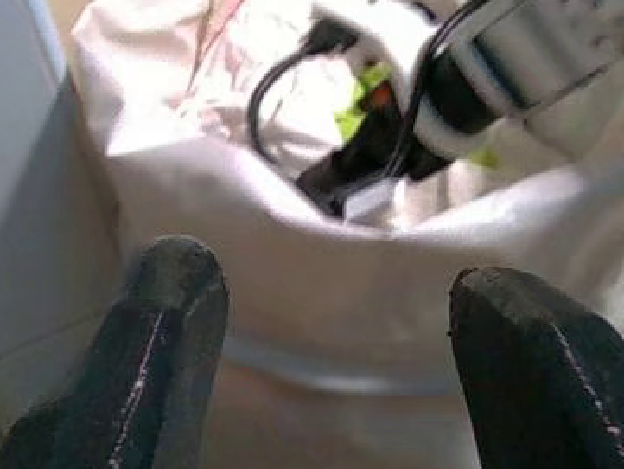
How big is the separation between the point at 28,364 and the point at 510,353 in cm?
42.0

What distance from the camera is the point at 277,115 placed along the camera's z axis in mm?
401

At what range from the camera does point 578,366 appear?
0.07 m

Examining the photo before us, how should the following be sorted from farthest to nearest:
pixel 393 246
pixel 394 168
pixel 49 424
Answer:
pixel 394 168 → pixel 393 246 → pixel 49 424

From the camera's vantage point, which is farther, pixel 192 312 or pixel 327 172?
pixel 327 172

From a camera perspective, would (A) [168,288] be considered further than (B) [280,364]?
No

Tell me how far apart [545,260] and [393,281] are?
0.06m

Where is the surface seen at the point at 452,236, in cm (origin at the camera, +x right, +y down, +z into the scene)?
(4.9, 0.0, 25.5)

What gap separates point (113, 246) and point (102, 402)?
36.4 cm

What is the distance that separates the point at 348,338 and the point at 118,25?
183 mm

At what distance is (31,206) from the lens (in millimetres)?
363

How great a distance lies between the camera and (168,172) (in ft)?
0.94

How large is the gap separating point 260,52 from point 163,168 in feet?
0.56

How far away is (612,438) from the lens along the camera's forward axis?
66 millimetres

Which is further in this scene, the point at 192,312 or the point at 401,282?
the point at 401,282

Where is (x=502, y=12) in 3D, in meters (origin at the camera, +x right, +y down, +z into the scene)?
(0.082, -0.096, 0.309)

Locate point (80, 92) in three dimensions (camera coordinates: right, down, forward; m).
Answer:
(-0.112, -0.069, 0.331)

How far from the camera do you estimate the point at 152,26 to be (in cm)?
35.6

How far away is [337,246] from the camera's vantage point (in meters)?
0.26

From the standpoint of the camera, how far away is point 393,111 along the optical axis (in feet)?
1.14

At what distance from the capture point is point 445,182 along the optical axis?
1.332 feet

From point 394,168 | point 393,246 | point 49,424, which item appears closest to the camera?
point 49,424
